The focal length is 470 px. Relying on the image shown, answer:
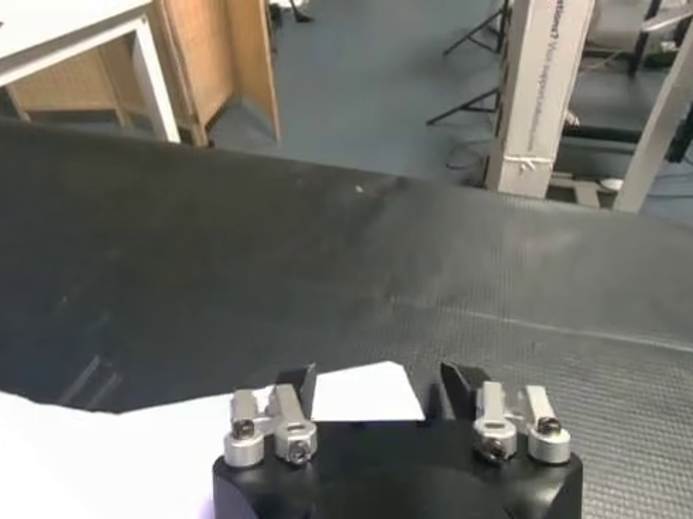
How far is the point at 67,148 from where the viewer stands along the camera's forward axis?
0.44m

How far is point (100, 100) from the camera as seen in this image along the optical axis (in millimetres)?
2056

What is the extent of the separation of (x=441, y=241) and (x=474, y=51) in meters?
3.14

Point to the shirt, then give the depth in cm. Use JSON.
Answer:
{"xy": [356, 394], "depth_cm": 24.1}

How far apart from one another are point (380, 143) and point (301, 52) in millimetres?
1377

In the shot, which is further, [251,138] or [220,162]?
[251,138]

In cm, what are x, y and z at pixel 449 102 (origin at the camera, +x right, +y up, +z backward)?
(54.6, 83.1, -244.7)

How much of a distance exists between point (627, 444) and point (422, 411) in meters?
0.10

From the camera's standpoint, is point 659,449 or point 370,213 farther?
point 370,213

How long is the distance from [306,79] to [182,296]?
2702 millimetres

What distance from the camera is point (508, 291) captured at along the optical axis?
0.925ft

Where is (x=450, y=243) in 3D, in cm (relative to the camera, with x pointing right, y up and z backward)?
(7.2, 1.1, -31.7)

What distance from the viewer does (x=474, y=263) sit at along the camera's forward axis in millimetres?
302

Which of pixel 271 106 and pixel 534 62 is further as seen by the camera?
pixel 271 106

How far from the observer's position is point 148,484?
19.8cm

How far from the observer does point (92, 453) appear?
0.686ft

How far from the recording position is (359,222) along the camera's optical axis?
0.34m

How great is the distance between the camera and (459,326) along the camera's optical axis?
0.26 metres
